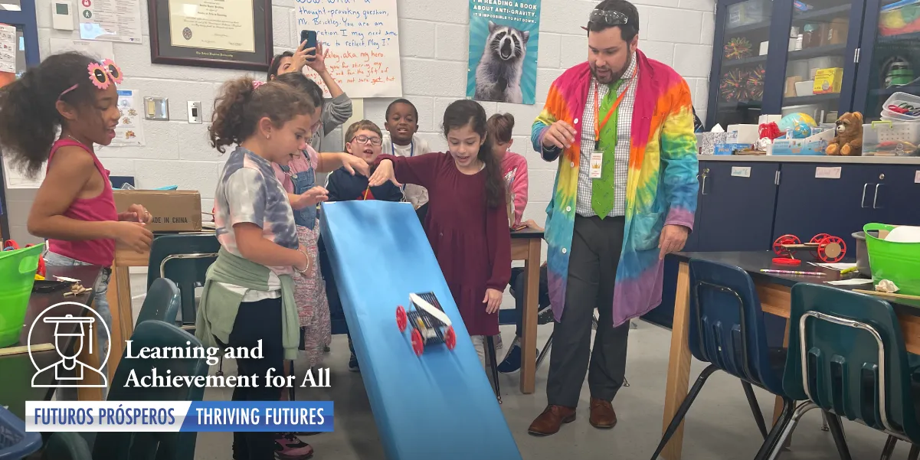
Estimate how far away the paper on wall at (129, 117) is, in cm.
305.1
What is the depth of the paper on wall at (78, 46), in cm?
292.2
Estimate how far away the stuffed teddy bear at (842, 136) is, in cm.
293.4
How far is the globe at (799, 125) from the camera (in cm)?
327.0
